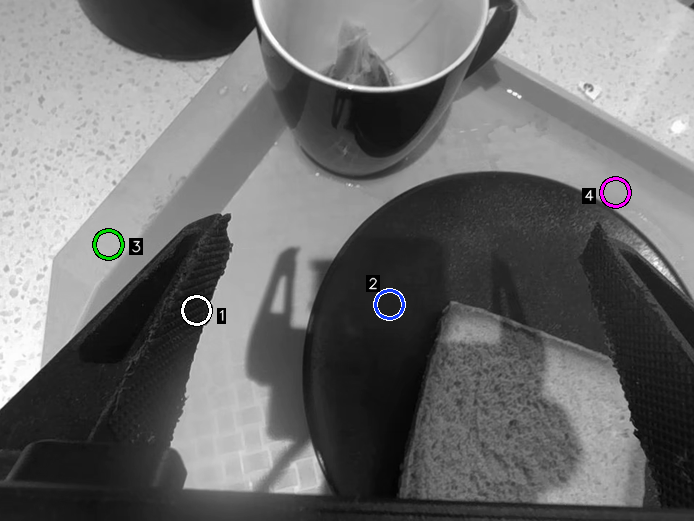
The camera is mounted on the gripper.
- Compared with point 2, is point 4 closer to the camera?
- no
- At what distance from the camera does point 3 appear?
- approx. 0.217 m
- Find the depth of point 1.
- approx. 0.104 m
